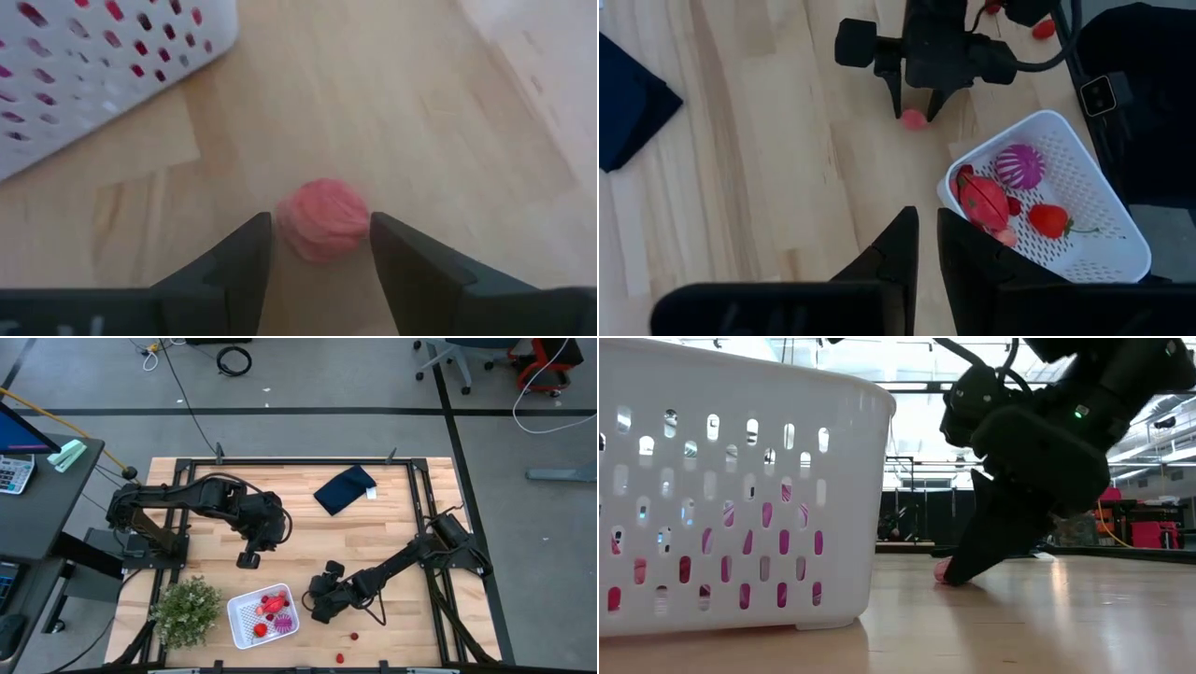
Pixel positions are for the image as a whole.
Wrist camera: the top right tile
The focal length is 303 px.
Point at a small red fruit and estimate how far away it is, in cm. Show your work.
Pixel: (1048, 221)
Endpoints: (1054, 238), (1067, 213)
Size in the image = sqrt((1067 - 1054)**2 + (238 - 213)**2) = 28 px
True size ~ 3.3 cm
Depth = focal length * true size / size in the image = 303 * 3.3 / 28 = 35.7 cm
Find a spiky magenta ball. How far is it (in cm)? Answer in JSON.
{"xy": [1016, 167], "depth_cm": 35.3}
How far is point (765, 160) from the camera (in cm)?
36.3
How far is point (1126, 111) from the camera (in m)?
0.372
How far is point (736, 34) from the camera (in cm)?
38.2
